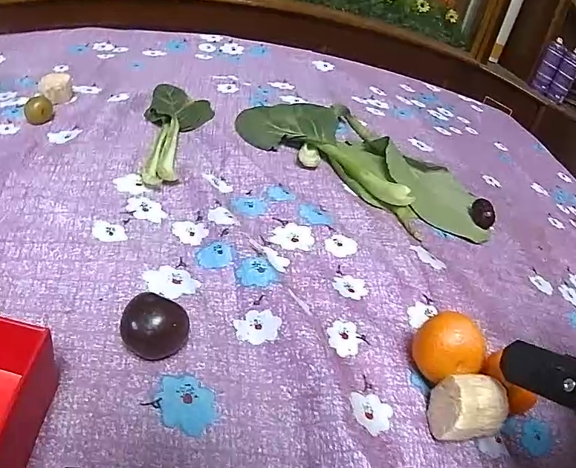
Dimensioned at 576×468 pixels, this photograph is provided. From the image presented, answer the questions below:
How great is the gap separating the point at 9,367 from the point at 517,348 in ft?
0.68

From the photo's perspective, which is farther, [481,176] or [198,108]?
[481,176]

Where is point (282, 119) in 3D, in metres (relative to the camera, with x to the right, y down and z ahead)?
(-0.003, -0.099, 0.383)

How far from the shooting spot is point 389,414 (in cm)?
18.6

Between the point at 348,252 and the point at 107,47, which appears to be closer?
the point at 348,252

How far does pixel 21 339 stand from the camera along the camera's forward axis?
0.14 meters

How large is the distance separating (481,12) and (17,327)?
1579 mm

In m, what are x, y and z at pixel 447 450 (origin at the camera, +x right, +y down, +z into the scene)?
(0.073, 0.091, 0.178)

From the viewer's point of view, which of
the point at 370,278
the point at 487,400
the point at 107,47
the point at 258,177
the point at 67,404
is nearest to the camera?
the point at 67,404

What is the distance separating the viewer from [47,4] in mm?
971

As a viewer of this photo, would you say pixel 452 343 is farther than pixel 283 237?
No

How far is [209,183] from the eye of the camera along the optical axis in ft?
0.95

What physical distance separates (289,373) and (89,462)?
0.298 ft

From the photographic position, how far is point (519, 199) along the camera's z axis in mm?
435

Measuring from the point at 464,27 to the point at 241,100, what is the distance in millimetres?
1242

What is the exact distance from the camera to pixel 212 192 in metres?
0.28

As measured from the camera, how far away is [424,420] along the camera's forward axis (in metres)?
0.19

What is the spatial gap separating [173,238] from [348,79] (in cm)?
40.3

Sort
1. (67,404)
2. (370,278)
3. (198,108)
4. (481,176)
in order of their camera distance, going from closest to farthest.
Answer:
(67,404) < (370,278) < (198,108) < (481,176)

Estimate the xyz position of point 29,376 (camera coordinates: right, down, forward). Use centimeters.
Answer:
(-8.3, 4.2, 12.5)

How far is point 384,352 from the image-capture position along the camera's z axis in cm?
21.2

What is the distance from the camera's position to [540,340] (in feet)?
0.86

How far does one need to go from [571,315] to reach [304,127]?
0.838 feet
